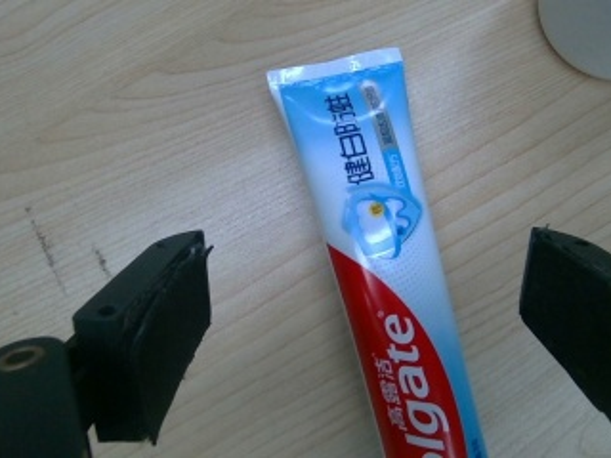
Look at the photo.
So how far away from us is the spot at (178,105) in this picture? Round it. Say it as you would aloud.
Answer:
nineteen centimetres
Give the pixel coordinates of the tube. (Use "absent" if it's out of view.)
Answer:
(386,258)
Estimate the camera's range to the spot at (249,207). Round it. Say it as you would aloud.
Answer:
eighteen centimetres
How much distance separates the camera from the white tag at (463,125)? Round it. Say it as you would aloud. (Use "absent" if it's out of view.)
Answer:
absent
